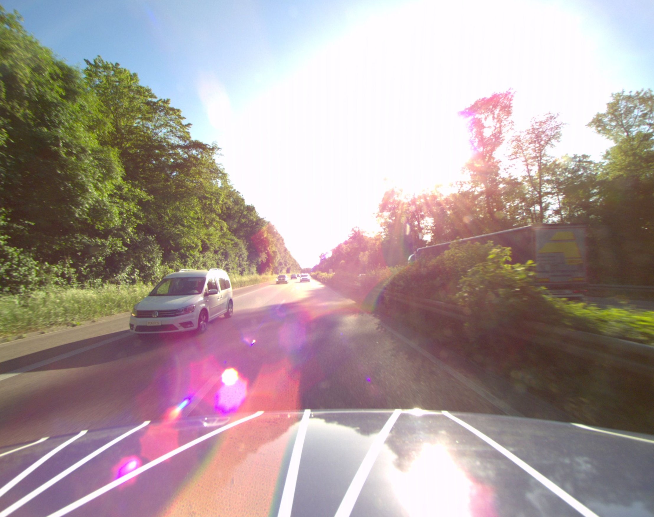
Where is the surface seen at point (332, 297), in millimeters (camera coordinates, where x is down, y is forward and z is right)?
(2628, 17991, 239)

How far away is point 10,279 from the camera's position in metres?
9.81

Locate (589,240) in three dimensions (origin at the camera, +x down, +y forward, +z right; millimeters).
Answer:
(-696, 12040, 10785)

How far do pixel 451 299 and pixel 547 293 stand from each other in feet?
10.6

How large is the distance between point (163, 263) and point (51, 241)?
35.3 feet

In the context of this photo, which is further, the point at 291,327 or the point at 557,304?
the point at 291,327

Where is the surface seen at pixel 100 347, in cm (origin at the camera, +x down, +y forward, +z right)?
(221, 611, -566)

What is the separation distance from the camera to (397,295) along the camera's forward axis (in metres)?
9.75

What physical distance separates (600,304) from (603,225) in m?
3.29

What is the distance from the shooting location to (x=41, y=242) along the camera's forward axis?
11.3 metres

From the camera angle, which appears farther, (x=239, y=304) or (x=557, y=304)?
(x=239, y=304)

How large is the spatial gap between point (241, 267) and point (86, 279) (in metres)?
34.8

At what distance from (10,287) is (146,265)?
8.34 m

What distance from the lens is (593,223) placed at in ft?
39.8

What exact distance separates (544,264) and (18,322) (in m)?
19.9

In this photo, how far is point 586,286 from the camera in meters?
11.9

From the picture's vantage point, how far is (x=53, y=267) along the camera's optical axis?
1213 centimetres

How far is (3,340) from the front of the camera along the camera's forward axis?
640 centimetres

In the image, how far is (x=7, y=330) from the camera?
6642mm

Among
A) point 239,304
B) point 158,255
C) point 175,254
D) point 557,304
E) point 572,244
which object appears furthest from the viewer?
point 175,254

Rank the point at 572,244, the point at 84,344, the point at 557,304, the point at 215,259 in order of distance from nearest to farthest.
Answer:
the point at 557,304, the point at 84,344, the point at 572,244, the point at 215,259

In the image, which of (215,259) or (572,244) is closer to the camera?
(572,244)

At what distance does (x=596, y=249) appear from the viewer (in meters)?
12.0
